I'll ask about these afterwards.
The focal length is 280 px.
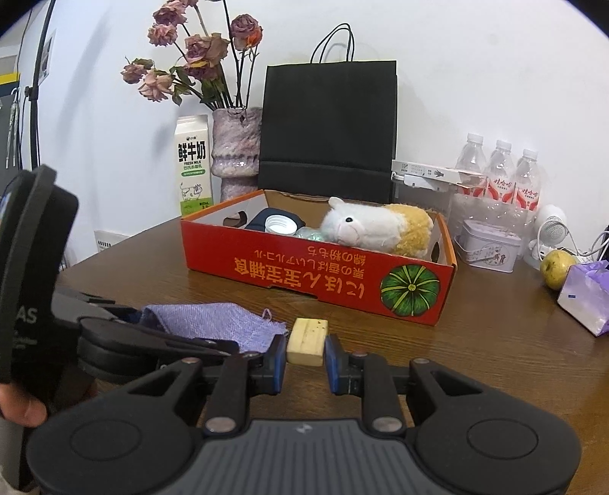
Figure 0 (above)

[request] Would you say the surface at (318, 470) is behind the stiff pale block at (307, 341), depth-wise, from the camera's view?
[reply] no
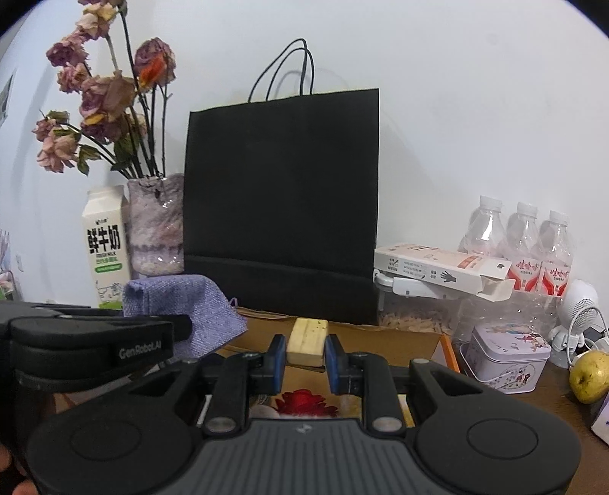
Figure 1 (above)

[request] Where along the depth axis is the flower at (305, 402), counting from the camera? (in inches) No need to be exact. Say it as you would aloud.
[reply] eight inches
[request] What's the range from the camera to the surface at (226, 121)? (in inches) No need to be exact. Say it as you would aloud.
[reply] twelve inches
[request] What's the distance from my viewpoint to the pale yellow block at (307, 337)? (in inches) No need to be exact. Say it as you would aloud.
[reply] six inches
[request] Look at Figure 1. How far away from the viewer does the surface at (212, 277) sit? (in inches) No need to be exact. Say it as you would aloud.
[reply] fourteen inches
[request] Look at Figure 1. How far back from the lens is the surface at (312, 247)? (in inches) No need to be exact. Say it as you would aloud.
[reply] twelve inches
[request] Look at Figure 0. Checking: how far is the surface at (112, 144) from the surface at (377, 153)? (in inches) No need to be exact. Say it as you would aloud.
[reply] thirty-eight inches
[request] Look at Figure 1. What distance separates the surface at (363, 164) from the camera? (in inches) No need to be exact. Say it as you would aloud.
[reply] ten inches
